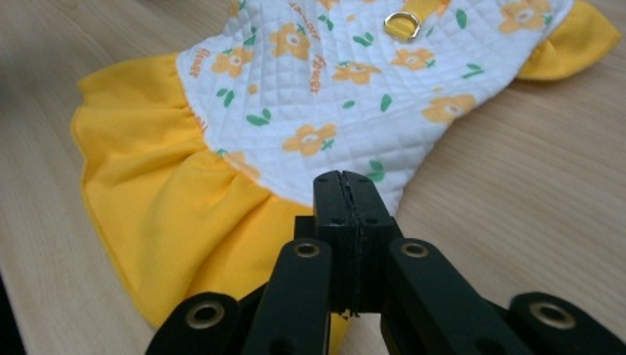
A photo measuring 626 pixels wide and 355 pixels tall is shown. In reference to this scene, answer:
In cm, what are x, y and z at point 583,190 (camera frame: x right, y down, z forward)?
(13.3, 0.6, 15.7)

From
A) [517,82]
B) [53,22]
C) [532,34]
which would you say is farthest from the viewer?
[53,22]

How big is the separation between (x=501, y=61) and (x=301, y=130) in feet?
0.399

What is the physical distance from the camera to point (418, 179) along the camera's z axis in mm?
168

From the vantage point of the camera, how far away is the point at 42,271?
0.158m

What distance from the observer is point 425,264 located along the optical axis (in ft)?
0.213

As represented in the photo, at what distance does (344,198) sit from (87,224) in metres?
0.155

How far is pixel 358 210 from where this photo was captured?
82 mm

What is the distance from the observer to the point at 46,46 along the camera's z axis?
0.918 ft

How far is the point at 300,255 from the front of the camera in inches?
2.70

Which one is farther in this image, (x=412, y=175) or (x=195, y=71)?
(x=195, y=71)

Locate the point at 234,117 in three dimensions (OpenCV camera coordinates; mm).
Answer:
(-46, -35, 190)

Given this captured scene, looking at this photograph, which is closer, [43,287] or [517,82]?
[43,287]

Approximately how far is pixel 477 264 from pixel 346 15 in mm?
191

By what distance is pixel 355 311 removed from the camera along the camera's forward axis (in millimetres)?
80

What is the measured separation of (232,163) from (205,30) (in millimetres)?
165

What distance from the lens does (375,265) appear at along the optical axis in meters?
0.077

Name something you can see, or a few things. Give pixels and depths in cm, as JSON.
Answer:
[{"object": "dress", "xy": [318, 96], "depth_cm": 18.8}]
